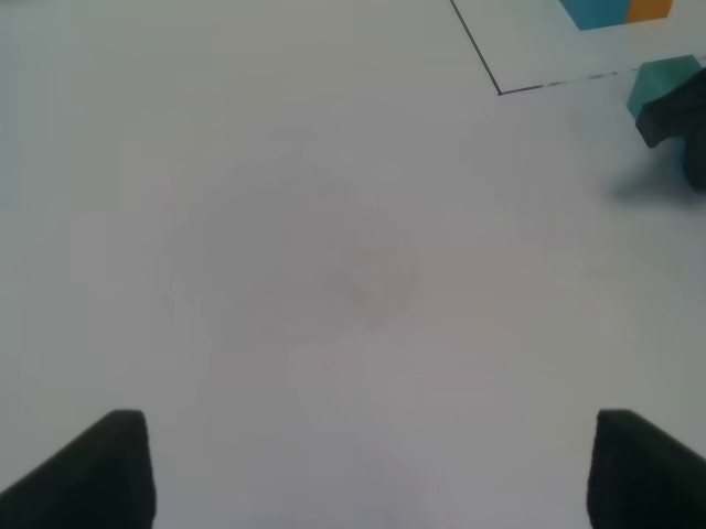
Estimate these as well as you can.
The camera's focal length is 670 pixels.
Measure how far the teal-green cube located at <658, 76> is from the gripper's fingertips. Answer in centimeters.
The gap is 44.5 cm.
